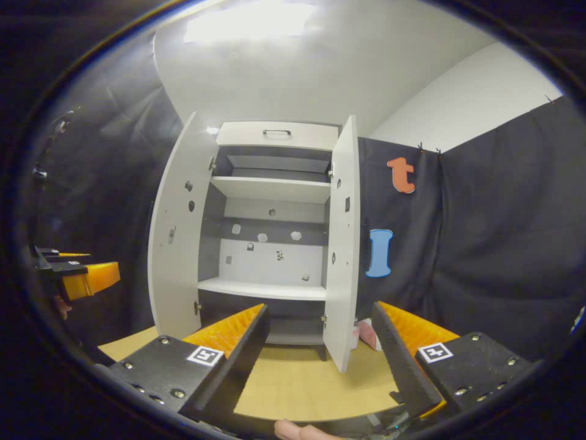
Input: is point (x=272, y=135) closer than 18in to the camera
Write 1 for yes and 0 for no.
Output: 0
Input: Say the depth of point (x=299, y=94). Give it in inches. Digits only.
Output: 76.1
Input: For this photo, is point (x=312, y=104) or point (x=433, y=216) closer to the camera?
Output: point (x=433, y=216)
Input: Work out which of point (x=339, y=101) and point (x=396, y=302) is closer to the camera.
Output: point (x=396, y=302)
Input: What's the depth to point (x=246, y=234)? Give it in inches. Digits only.
Output: 39.7
Input: Could you work out the distance between point (x=339, y=101) and point (x=396, y=302)? Give it in inches. Digits only.
Output: 99.0
